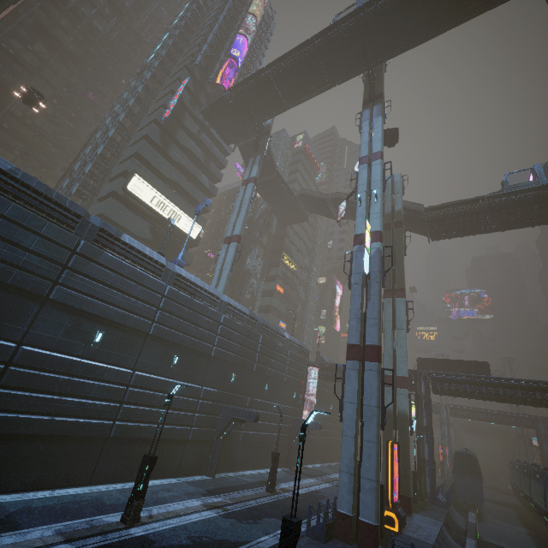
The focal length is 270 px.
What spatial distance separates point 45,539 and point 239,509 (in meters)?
9.47

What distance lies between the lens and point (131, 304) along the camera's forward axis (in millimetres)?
17359

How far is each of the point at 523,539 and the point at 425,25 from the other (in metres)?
49.5

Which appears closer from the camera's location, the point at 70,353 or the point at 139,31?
the point at 70,353

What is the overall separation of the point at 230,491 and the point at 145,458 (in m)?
8.89

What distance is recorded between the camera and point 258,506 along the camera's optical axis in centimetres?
1666

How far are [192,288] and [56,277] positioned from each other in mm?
9361

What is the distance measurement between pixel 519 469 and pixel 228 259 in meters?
49.5

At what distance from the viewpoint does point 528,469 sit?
1308 inches

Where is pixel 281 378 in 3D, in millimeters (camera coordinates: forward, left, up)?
(30547, -811, -11694)

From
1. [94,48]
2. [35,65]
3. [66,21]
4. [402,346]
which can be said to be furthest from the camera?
[94,48]

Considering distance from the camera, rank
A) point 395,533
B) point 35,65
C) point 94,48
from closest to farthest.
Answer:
point 395,533, point 35,65, point 94,48

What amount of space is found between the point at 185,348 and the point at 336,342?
6011cm

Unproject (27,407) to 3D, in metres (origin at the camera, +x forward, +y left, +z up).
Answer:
(12.81, 11.51, -6.23)

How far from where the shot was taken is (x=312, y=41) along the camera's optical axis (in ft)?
99.1

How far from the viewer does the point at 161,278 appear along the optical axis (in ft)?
65.0

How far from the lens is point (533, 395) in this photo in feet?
84.0

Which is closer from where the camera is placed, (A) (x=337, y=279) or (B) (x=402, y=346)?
(B) (x=402, y=346)

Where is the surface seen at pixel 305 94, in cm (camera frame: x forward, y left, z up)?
(3466, -395, 2269)

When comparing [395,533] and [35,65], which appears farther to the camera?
[35,65]

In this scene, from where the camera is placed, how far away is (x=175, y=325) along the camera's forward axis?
65.4ft

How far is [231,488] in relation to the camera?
19.0 m

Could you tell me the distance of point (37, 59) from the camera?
47531 mm
